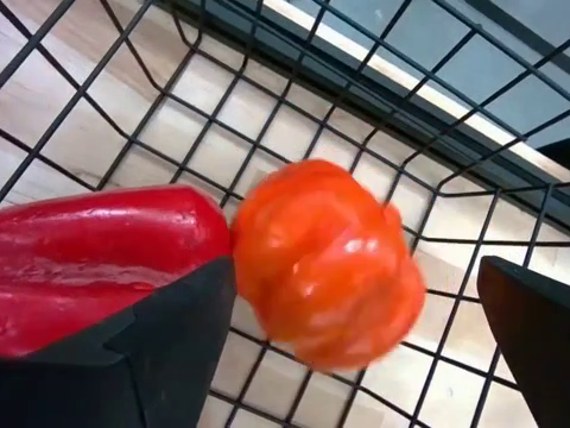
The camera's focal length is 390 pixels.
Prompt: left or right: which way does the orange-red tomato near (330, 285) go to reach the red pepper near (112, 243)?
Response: left

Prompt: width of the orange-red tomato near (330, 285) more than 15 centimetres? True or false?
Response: false

